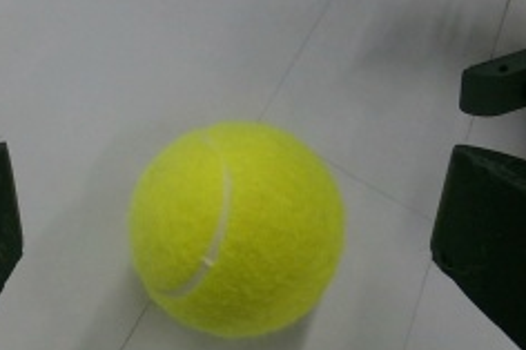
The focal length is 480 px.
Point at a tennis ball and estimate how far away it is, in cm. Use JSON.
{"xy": [237, 206], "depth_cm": 12.3}
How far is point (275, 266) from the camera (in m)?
0.124
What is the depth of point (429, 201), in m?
0.219
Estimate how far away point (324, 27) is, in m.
0.259
